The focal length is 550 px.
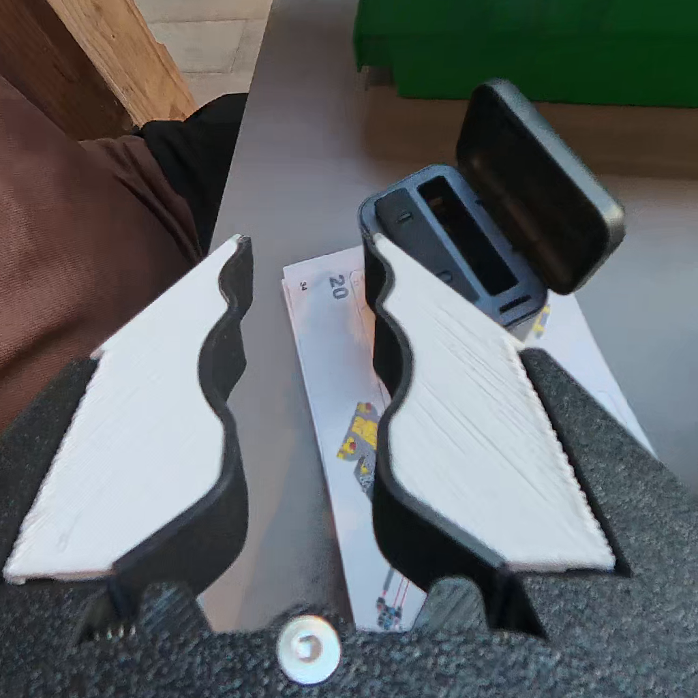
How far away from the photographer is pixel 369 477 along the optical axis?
0.780ft

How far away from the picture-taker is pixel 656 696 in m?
0.058

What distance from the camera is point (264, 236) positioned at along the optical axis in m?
0.284

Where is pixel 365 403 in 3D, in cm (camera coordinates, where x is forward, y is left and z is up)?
(25.0, -0.5, -2.2)

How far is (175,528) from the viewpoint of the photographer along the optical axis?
67 mm

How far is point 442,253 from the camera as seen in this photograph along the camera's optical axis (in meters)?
0.207

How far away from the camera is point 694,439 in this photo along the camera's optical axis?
0.234 metres

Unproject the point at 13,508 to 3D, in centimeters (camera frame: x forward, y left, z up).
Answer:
(6.8, 4.2, -1.9)

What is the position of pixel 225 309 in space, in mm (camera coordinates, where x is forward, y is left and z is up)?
(104, 24, 8)

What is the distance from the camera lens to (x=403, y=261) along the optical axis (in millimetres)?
122

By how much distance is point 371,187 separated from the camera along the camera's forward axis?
0.933 ft

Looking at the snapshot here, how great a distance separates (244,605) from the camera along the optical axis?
236 mm
